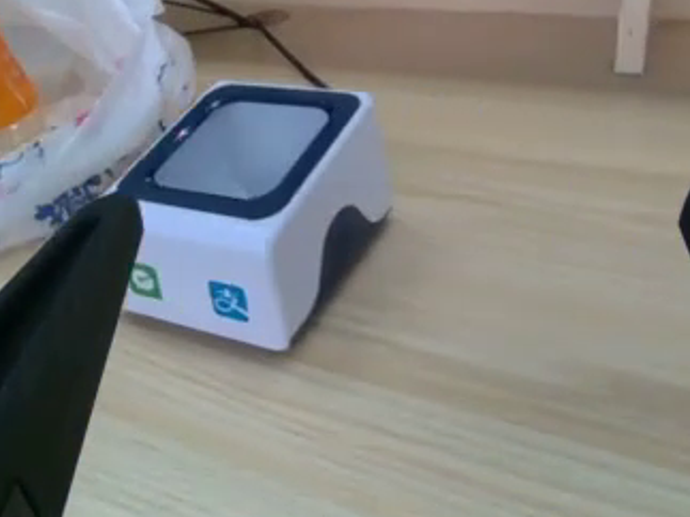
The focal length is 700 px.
Input: If I drew a straight line from point 161,293 to the scanner at 253,204, how long would it be?
Output: 63 mm.
Input: If I'm looking through this camera, how far away is point 161,293?
Output: 314 mm.
Input: Tell me the distance between the camera and the scanner at 253,204.
Output: 289 mm.
Input: What's the distance from my viewpoint to point 503,483?
Output: 245 mm.
Input: What depth does the camera see point 268,332 at?
Output: 295 mm.
Input: Give me the depth of point 535,165.
Output: 394 mm.
